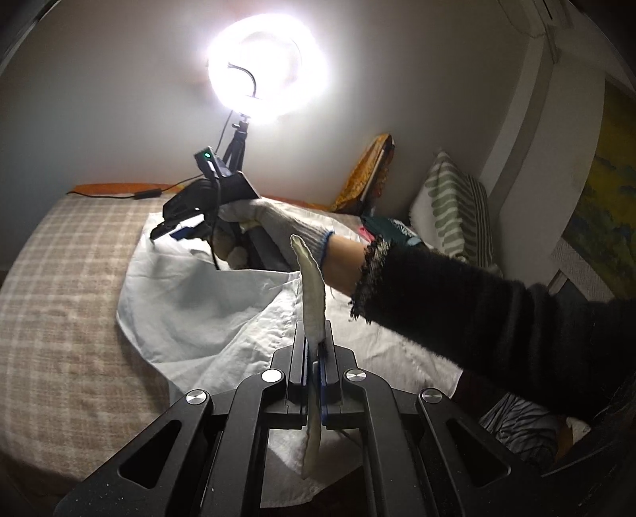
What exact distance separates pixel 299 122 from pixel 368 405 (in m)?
0.691

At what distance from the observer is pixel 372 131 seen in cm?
70.2

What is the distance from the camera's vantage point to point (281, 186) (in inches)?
27.71

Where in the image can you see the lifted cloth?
(207, 302)

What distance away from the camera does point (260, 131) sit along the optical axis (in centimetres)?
56.8

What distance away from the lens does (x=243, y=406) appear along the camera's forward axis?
0.197 ft

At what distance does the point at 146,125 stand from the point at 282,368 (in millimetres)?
622

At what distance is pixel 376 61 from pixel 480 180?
0.995 m

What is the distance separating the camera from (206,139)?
499 mm

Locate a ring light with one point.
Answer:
[266, 68]

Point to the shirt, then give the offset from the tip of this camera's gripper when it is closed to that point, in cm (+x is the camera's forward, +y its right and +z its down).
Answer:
(312, 286), offset (-3.3, 0.0, -2.6)

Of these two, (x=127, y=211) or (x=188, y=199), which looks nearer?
(x=188, y=199)

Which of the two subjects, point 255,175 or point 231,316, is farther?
point 255,175

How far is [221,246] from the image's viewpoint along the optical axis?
25.9 centimetres

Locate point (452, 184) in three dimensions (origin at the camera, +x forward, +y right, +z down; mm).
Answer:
(852, 578, -331)

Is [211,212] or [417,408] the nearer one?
[417,408]

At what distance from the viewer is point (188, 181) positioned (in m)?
0.547

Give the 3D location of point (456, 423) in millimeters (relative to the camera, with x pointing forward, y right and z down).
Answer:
(50, 41, 45)

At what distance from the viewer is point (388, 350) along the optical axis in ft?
1.088

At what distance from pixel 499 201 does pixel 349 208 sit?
116.9 cm
